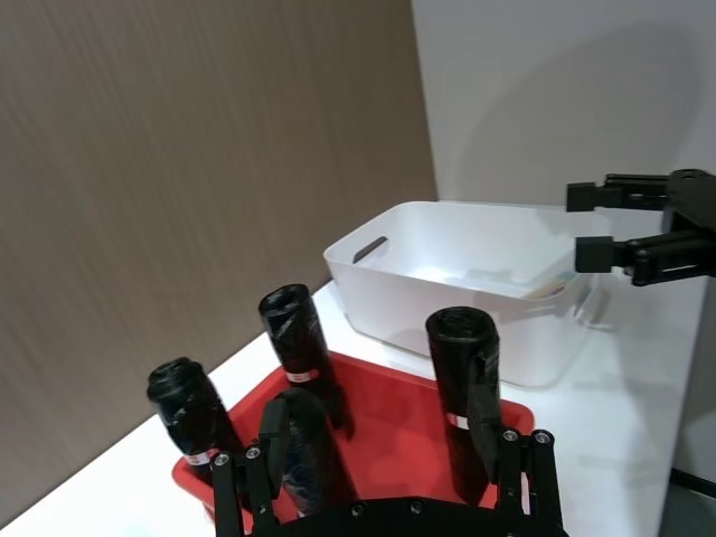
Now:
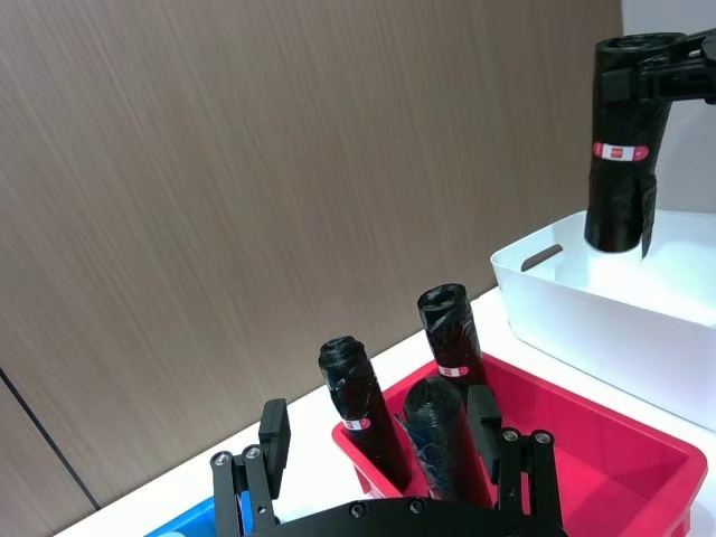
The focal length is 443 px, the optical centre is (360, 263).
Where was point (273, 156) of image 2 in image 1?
[57, 149]
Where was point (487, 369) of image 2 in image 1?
[336, 368]
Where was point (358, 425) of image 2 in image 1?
[205, 458]
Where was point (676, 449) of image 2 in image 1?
[511, 411]
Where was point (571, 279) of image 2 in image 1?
[398, 267]
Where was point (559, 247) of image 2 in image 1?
[384, 238]
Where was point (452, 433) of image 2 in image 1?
[320, 447]
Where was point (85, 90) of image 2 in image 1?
out of view
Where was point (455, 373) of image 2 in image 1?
[306, 377]
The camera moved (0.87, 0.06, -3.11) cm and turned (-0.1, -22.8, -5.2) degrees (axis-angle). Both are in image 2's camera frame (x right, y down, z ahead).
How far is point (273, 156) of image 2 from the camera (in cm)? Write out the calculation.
Match in image 1: (57, 149)
Lens distortion: small
Corrected for the turn = (57, 149) rotated by (0.1, 22.8, 5.2) degrees = (278, 150)
Parallax in y = 150 - 156 = -6 px, too small to triangulate
Estimated depth ≈ 52.7 cm
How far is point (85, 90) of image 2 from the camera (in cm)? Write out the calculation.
Match in image 1: out of view, so can't triangulate
Estimated depth ≈ 43.3 cm
